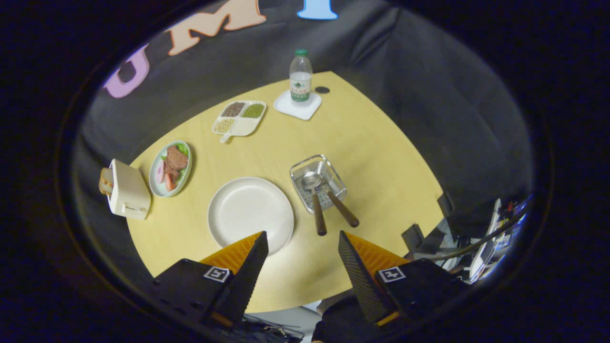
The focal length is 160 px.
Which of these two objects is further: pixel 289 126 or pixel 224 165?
pixel 289 126

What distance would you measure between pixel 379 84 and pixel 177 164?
3.569 feet

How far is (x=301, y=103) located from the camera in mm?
439

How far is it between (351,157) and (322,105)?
0.244 m

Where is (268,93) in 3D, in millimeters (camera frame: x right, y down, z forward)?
(-153, -367, 498)

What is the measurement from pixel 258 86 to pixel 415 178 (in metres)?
0.740

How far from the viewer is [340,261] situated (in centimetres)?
29.5

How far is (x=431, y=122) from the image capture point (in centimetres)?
57.2

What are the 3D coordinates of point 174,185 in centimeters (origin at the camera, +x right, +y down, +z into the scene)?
(-38.9, 2.4, 33.1)

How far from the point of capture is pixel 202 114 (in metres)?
0.463

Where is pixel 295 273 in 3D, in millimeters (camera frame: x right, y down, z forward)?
(-28, 242, 284)

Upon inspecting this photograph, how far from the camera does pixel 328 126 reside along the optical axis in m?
0.438

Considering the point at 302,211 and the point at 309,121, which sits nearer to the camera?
the point at 302,211

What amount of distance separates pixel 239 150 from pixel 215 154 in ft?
0.270

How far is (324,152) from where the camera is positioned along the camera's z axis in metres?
0.402

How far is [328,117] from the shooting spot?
1.491 feet

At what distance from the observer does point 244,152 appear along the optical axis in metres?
0.398

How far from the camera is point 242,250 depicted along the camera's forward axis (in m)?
0.099

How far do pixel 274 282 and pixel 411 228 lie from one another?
36.9 centimetres

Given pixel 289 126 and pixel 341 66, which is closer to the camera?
pixel 289 126

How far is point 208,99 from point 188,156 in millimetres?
357

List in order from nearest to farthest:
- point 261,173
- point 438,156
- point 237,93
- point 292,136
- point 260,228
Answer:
point 260,228 → point 261,173 → point 292,136 → point 237,93 → point 438,156

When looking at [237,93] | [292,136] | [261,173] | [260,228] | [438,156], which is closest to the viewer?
[260,228]
